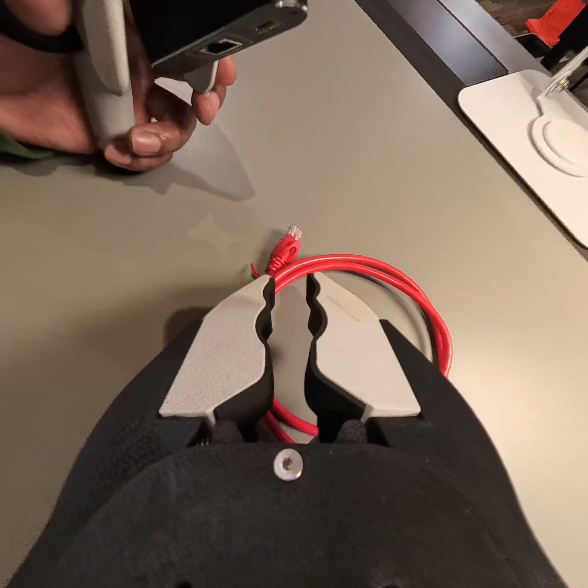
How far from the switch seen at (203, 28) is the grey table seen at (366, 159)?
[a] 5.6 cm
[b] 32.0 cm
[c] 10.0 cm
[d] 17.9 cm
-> d
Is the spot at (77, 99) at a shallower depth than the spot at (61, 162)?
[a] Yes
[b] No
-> a
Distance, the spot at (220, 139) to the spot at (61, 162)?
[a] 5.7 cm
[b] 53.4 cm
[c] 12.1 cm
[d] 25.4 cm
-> c
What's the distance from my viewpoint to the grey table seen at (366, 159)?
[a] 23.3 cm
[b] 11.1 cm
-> a
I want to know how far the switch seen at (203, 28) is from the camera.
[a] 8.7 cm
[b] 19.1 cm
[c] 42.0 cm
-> a
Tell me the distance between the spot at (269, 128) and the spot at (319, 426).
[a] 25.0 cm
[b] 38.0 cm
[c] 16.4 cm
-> a
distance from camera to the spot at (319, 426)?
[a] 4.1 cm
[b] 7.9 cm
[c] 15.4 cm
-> c
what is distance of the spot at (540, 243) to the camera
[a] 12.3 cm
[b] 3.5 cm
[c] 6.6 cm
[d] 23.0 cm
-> d
